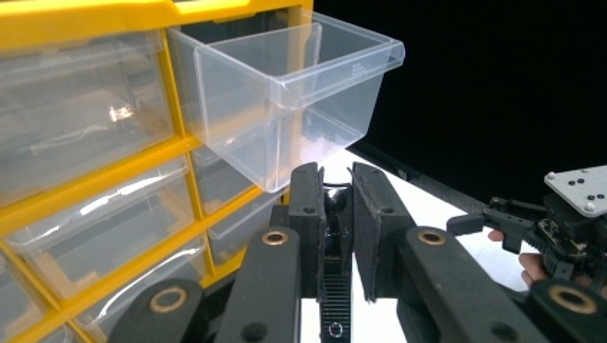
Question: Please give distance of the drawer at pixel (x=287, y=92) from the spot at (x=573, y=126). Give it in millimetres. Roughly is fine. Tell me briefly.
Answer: Around 1170 millimetres, point to point.

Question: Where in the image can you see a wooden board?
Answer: This photo doesn't show any wooden board.

